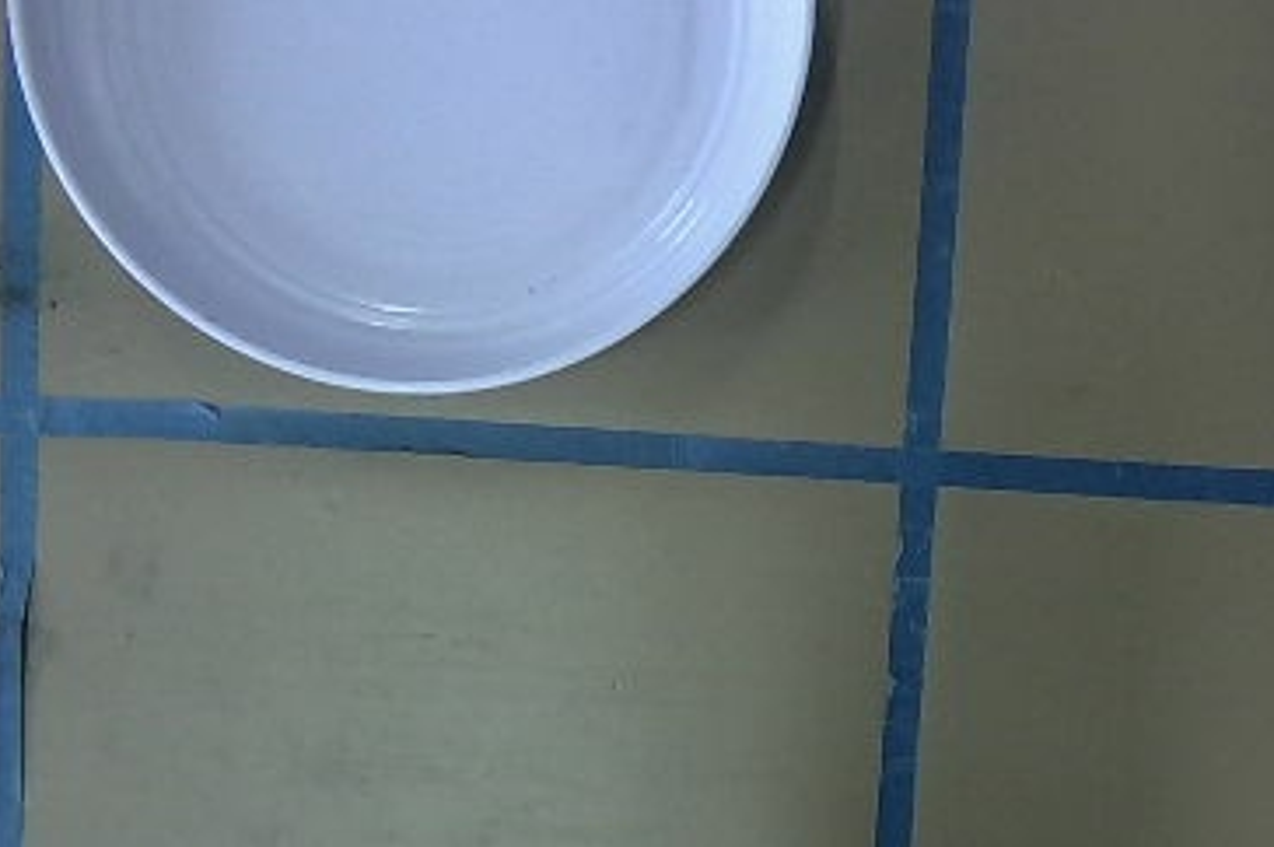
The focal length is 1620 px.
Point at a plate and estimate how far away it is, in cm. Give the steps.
Position in the image: (414, 8)
Opposite edges: (15, 50), (806, 50)
Apparent span = 806 - 15 = 791 px
Physical span: about 19.4 cm
Distance from the camera = focal length * physical span / apparent span = 1620 * 19.4 / 791 = 39.7 cm
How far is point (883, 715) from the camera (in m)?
0.439
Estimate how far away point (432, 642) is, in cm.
43.5
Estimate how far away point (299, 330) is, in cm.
41.2
